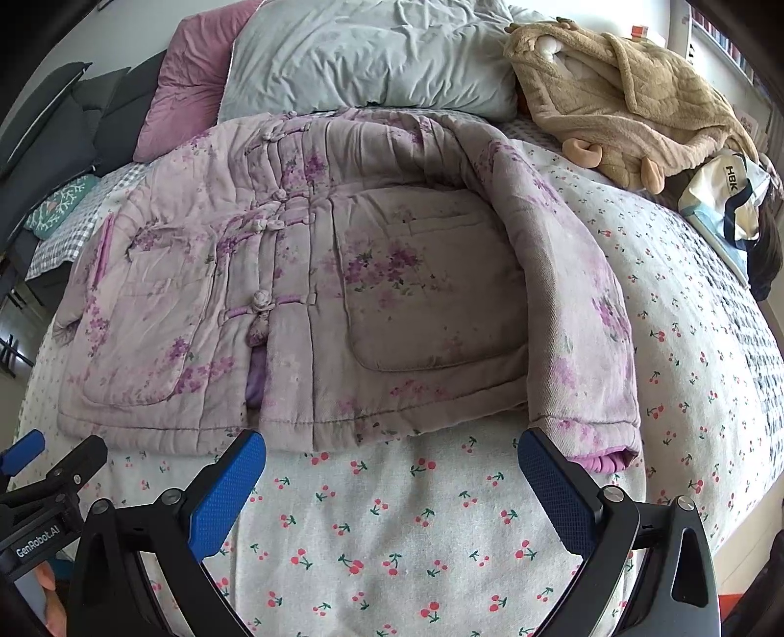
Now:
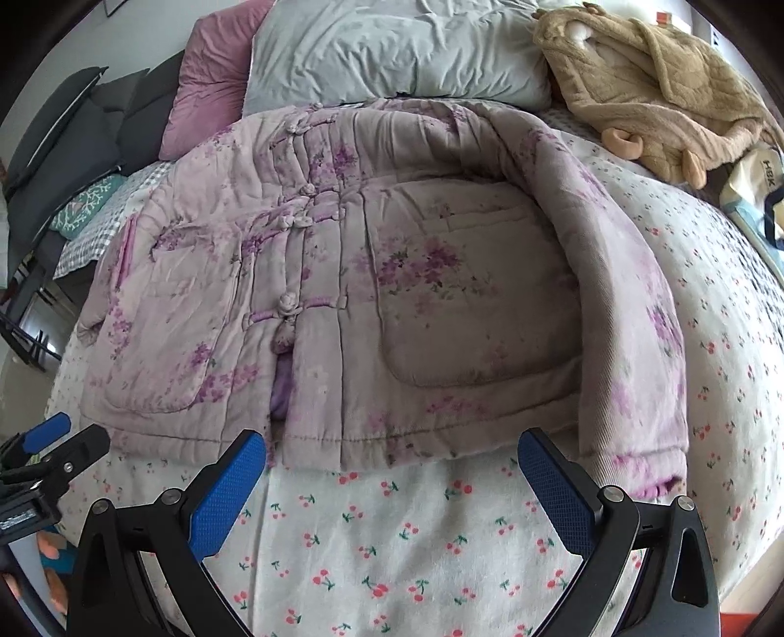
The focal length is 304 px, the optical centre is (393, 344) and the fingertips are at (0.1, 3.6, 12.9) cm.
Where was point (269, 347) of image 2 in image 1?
[244, 341]
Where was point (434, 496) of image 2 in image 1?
[401, 473]
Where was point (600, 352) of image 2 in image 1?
[543, 332]
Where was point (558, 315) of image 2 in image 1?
[510, 308]
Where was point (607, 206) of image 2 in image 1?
[558, 210]
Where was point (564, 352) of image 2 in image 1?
[515, 340]
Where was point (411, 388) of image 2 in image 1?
[376, 374]
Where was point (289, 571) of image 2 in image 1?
[268, 553]
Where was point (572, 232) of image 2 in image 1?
[520, 232]
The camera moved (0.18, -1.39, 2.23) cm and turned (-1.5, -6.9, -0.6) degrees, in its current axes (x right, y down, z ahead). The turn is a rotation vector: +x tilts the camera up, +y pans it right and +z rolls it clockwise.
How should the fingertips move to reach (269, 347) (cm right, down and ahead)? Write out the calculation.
Match in image 1: (244, 341)
Lens distortion: too large to triangulate
Estimated depth ≈ 24.6 cm
Right of the camera ≈ -10.6 cm
Down from the camera ≈ 0.3 cm
Offset = (right, down, depth) - fingertips = (-10.6, 0.3, 24.6) - (0.1, 3.6, 12.9) = (-10.7, -3.3, 11.7) cm
Is that point where the fingertips would close? no
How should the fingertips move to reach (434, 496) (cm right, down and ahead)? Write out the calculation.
Match in image 1: (401, 473)
Lens distortion: too large to triangulate
Estimated depth ≈ 18.6 cm
Right of the camera ≈ 2.8 cm
Down from the camera ≈ 10.2 cm
Offset = (right, down, depth) - fingertips = (2.8, 10.2, 18.6) - (0.1, 3.6, 12.9) = (2.7, 6.6, 5.7) cm
Is that point where the fingertips would close? no
